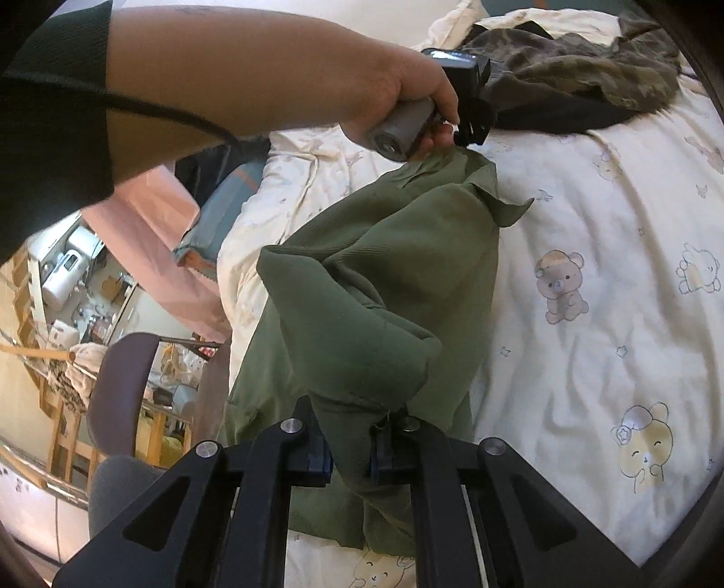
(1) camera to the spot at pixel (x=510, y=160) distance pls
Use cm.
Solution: 27.2
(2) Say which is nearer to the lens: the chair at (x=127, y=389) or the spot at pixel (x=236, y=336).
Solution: spot at pixel (x=236, y=336)
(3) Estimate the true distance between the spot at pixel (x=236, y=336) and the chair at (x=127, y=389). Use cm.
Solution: 47.7
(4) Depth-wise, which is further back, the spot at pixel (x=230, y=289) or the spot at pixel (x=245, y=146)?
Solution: spot at pixel (x=245, y=146)
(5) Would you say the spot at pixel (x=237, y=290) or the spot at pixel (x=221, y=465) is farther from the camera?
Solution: spot at pixel (x=237, y=290)
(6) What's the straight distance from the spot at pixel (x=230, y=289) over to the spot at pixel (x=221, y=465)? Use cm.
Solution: 55.4
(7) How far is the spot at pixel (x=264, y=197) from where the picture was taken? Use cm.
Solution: 69.9
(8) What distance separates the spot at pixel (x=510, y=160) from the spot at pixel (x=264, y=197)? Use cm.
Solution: 61.9
